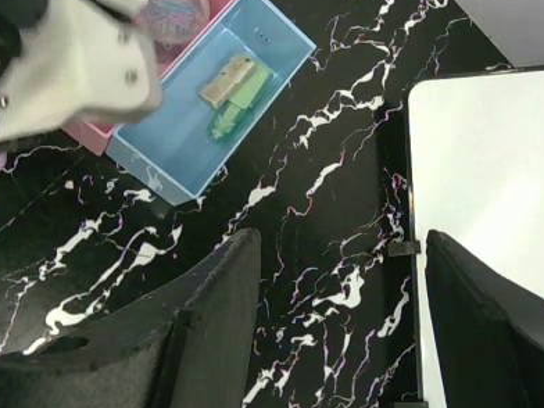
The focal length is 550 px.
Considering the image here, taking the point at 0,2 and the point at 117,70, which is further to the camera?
the point at 117,70

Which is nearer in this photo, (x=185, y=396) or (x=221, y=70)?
(x=185, y=396)

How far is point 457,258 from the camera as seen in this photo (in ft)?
0.378

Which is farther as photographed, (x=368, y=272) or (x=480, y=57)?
(x=480, y=57)

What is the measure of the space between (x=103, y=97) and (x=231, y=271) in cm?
15.9

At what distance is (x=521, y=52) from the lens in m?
0.607

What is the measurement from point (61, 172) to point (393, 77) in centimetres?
33.5

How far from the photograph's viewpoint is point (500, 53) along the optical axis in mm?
625

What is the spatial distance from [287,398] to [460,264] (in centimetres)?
40.0

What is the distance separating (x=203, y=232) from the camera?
478 millimetres

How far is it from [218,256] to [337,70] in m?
0.450

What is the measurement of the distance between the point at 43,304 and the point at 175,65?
0.669 ft

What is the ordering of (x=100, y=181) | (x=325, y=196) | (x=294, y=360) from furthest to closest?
(x=325, y=196), (x=294, y=360), (x=100, y=181)

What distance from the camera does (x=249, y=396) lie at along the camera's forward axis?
0.470 m

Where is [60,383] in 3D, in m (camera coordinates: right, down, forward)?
(-0.019, 0.016, 0.052)

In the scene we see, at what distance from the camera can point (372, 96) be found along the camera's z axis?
0.554 m

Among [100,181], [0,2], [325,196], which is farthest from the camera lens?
[325,196]

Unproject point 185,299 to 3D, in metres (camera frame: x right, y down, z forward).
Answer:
(-0.015, 0.017, 0.100)

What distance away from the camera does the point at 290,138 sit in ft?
1.697

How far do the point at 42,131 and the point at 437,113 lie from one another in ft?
1.246

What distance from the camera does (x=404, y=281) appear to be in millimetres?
535

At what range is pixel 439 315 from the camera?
0.126 m

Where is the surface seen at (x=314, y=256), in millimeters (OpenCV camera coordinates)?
(40, 48, 507)
